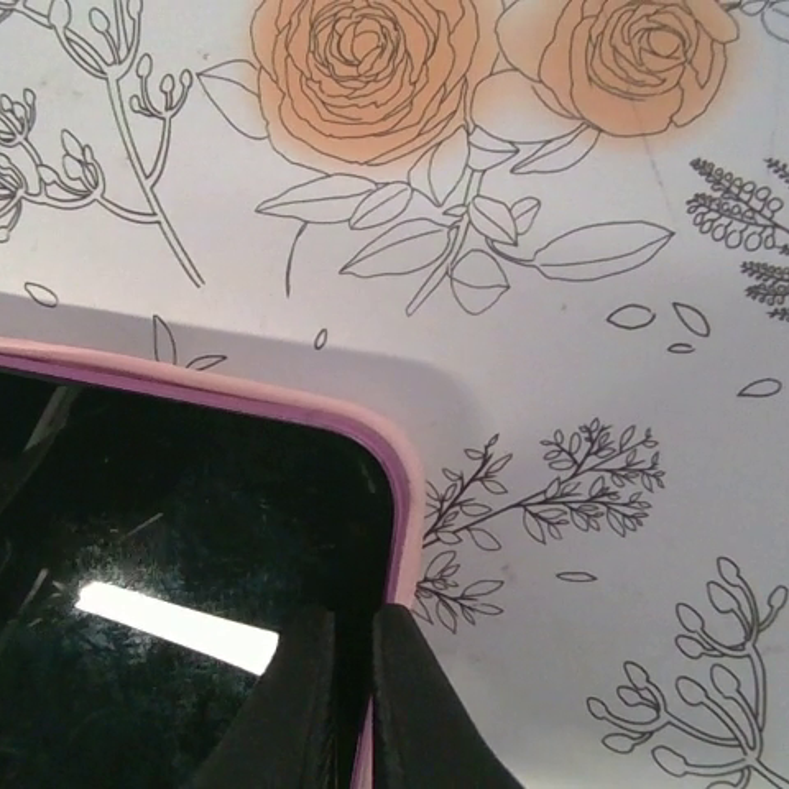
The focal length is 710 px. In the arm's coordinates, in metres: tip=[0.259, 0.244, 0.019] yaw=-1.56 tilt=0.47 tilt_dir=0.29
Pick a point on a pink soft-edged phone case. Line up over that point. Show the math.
Pink soft-edged phone case: pixel (97, 369)
Going straight down, the gripper lands at: (376, 613)
Offset right in the picture ≈ -0.045 m
Offset up in the picture ≈ 0.040 m
Picture right, in the arm's axes = (cos(yaw), sin(yaw)) = (cos(-1.56), sin(-1.56)) = (0.011, -1.000)
Picture up, in the arm's axes = (-sin(yaw), cos(yaw)) = (1.000, 0.011)
Move = offset right · picture right + offset up · picture up = -0.045 · (0.011, -1.000) + 0.040 · (1.000, 0.011) = (0.040, 0.045) m
Goal = tip + move = (0.259, 0.244) + (0.040, 0.045) = (0.299, 0.289) m
Distance to move = √(0.040² + 0.045²) = 0.060 m
Already lined up (within 0.02 m)? 0.060 ≥ 0.02, so no
